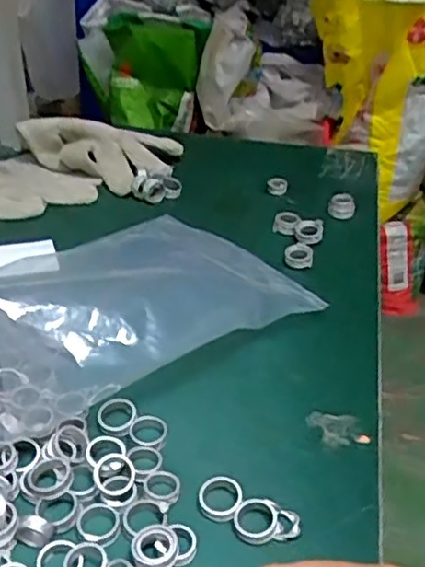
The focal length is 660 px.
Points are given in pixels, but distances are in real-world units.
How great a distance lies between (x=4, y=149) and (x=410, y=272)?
4.165 feet

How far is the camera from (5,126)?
835 mm

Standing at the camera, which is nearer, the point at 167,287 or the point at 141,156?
the point at 167,287

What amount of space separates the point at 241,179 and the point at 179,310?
316 millimetres

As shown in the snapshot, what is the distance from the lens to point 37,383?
0.481 meters

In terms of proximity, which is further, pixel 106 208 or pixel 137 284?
pixel 106 208

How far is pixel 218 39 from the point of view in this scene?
1.747 metres

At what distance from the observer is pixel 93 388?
1.585 feet

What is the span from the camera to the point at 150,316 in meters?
0.482

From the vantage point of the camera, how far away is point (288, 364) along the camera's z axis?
0.527 meters

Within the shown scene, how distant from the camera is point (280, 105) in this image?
6.375ft

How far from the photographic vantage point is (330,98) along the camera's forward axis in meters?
1.841

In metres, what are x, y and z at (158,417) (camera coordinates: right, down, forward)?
(-0.039, 0.096, 0.465)

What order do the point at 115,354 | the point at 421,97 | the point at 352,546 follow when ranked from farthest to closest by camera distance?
1. the point at 421,97
2. the point at 115,354
3. the point at 352,546

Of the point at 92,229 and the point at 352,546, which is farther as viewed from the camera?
the point at 92,229

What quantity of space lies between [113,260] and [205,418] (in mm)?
180

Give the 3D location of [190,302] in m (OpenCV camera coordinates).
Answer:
(-0.017, 0.015, 0.508)

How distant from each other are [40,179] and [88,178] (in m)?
0.055

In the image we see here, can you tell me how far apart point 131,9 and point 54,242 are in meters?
1.471

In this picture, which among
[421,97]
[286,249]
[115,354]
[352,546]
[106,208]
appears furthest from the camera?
[421,97]

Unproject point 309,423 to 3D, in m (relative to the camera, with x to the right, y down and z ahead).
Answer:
(0.071, 0.103, 0.478)

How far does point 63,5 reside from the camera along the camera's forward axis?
2.078 metres

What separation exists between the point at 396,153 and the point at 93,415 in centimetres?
142.4
